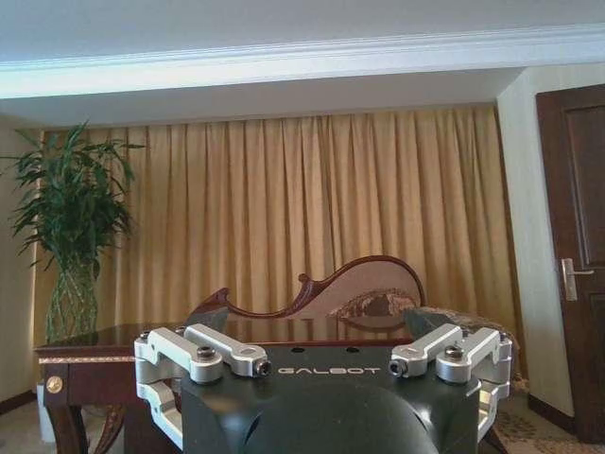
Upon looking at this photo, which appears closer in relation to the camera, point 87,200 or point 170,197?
point 87,200

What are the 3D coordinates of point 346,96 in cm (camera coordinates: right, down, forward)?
(35.5, -98.5, 272.4)

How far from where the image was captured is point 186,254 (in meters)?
3.114

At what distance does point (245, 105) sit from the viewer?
2819 millimetres

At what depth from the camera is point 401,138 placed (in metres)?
3.151

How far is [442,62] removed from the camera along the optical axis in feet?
7.753

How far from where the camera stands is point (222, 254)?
308.4cm

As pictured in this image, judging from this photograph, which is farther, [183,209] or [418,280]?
[183,209]

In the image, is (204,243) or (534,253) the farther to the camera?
(204,243)

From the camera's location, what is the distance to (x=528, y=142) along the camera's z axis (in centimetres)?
235.2

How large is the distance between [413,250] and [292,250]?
987mm

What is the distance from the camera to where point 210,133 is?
127.00 inches

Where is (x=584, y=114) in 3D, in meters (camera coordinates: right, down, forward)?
(1.650, -0.660, 2.112)

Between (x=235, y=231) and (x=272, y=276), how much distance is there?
490 millimetres

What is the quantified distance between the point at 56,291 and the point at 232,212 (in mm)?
1377

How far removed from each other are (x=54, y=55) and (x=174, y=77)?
0.797 m

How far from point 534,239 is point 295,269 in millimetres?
1689

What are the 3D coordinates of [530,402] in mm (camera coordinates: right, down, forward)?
(1513, 1127, 2384)

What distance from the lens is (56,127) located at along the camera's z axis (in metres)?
3.079

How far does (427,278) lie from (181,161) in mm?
2292

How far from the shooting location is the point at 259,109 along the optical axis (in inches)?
114.86
